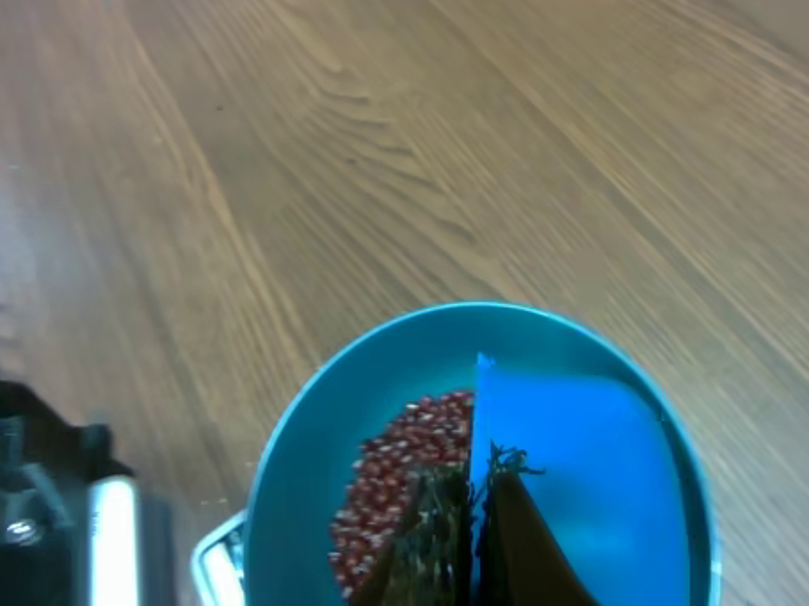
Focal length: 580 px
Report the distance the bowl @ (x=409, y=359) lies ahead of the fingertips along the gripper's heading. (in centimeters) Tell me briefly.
About 14.8 cm, forward only.
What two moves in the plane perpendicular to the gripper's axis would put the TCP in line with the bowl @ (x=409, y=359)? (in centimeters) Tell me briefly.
Move the gripper 3.5 cm left and 6.7 cm down.
